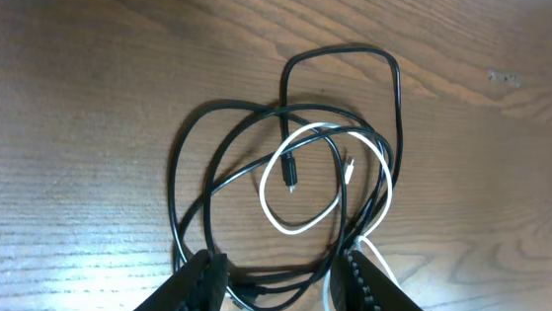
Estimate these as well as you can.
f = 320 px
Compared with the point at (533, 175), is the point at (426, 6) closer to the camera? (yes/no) yes
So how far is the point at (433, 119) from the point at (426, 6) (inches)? approx. 4.7 inches
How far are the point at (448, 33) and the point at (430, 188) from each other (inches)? approx. 6.8 inches
